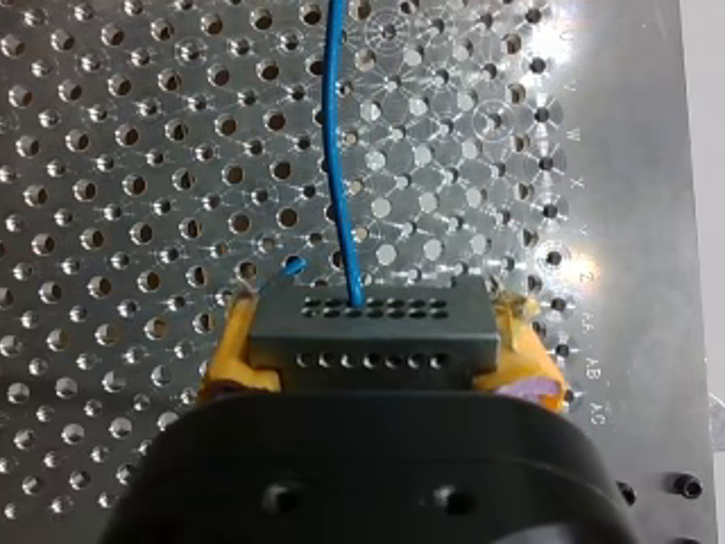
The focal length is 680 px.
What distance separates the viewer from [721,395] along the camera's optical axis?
1.022 ft

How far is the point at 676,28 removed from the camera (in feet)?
0.944

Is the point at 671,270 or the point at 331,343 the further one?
the point at 671,270

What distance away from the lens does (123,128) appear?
0.285 meters

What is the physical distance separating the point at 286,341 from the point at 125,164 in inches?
7.57

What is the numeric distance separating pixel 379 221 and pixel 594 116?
0.331 feet

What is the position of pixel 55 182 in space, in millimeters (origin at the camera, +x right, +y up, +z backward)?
(-126, 37, -285)

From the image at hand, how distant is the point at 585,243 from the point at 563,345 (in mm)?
45

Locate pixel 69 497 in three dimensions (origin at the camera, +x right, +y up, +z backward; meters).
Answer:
(-0.127, -0.098, -0.296)

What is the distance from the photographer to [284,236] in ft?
0.949

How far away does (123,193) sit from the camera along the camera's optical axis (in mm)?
286

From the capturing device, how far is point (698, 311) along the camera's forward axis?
0.971 ft

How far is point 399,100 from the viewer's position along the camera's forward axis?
28.5cm

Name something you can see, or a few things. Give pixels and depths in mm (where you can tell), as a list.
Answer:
- blue cable [334,148]
- connector [370,325]: 123 mm

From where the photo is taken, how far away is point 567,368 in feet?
0.972

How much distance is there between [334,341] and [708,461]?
25.2 cm

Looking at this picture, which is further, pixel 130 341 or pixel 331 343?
pixel 130 341
